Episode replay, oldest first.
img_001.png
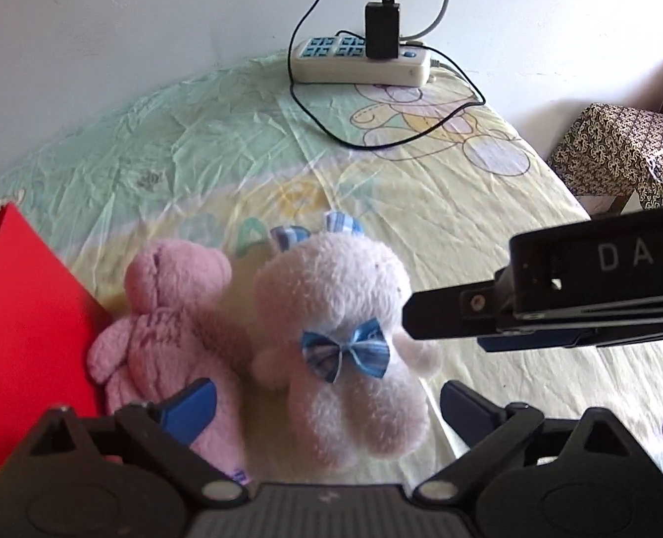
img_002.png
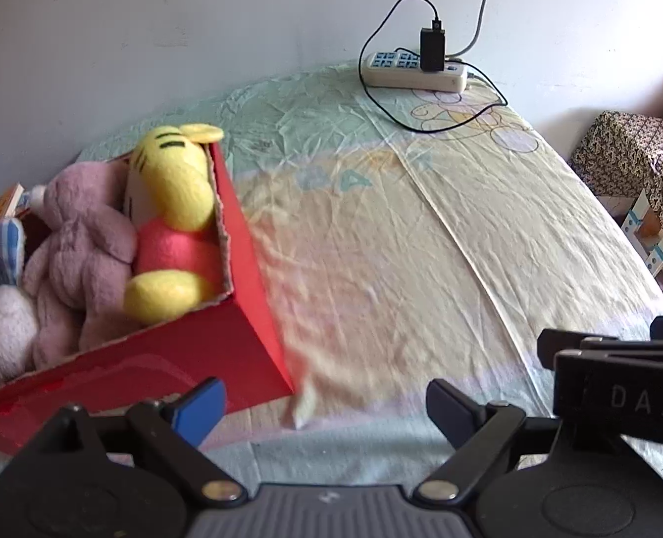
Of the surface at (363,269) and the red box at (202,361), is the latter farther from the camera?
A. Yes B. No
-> B.
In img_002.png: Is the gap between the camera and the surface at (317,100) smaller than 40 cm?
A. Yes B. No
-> B.
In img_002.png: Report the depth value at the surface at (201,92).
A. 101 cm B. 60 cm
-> B.
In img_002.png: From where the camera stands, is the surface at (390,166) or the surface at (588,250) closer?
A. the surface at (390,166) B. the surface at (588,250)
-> B.
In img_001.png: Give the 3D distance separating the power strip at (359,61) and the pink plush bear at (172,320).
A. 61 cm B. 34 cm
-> B.
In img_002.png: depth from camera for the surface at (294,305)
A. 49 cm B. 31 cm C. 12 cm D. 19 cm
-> B.
